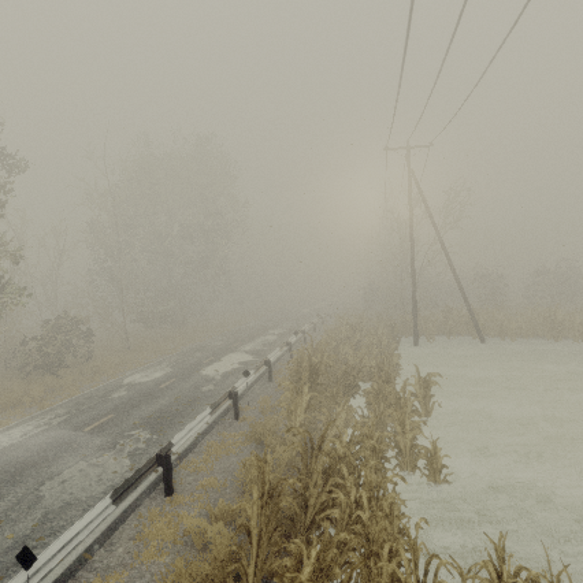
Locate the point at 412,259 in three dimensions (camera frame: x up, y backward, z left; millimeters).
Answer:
(2073, -27005, -7290)

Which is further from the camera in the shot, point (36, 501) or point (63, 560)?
point (36, 501)

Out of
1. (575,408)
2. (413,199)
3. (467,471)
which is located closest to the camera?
(467,471)

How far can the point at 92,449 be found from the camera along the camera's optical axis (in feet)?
40.3

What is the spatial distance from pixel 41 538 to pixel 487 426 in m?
12.4

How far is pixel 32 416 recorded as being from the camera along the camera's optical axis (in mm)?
16221

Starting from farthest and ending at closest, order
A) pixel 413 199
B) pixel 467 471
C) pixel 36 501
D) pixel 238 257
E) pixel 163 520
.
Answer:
pixel 238 257
pixel 413 199
pixel 467 471
pixel 36 501
pixel 163 520

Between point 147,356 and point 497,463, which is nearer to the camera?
point 497,463

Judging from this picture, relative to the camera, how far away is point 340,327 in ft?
82.3

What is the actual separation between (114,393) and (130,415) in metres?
3.86

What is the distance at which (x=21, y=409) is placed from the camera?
17.9 m

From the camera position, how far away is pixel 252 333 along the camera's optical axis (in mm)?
34897

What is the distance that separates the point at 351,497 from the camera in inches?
296

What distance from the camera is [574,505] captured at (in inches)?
391

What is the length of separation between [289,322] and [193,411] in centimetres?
2584

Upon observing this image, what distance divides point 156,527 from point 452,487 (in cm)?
665

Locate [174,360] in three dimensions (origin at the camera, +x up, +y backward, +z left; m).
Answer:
(-3.86, -25.43, 6.80)

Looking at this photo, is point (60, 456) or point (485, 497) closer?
point (485, 497)

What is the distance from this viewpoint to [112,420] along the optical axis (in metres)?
14.7
